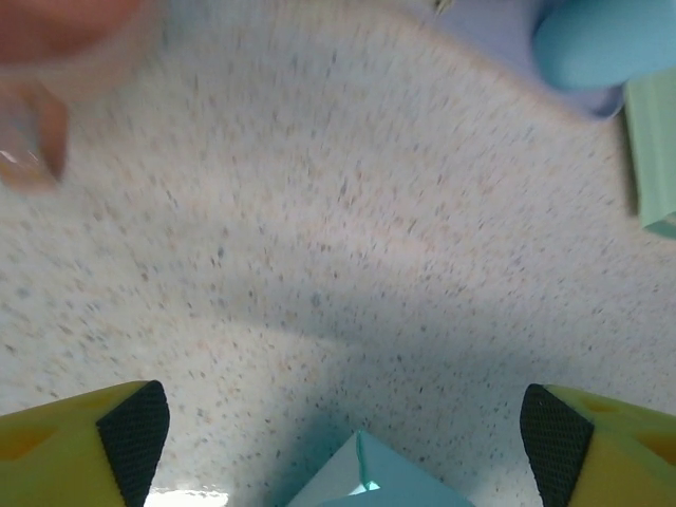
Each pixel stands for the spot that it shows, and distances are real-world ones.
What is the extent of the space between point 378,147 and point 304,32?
0.274 feet

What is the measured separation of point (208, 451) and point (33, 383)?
3.72 inches

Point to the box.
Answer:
[369, 481]

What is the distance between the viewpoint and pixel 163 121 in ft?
0.722

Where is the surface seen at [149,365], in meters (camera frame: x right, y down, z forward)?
(-0.100, 0.060, 0.217)

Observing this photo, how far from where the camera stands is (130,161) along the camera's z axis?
0.214 m

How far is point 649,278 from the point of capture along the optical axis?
0.382 metres

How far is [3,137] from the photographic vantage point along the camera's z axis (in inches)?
5.42

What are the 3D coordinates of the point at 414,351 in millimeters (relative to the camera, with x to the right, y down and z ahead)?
(52, 67, 281)

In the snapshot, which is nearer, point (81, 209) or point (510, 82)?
point (81, 209)

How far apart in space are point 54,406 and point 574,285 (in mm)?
366

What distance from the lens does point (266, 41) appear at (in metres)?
0.242

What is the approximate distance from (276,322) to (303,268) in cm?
3.6

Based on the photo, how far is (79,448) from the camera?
64 millimetres

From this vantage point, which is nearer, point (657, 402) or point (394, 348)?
point (394, 348)

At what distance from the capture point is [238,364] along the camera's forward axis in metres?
0.235

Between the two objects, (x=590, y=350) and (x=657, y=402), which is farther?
(x=657, y=402)

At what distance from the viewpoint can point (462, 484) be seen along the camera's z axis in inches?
11.68
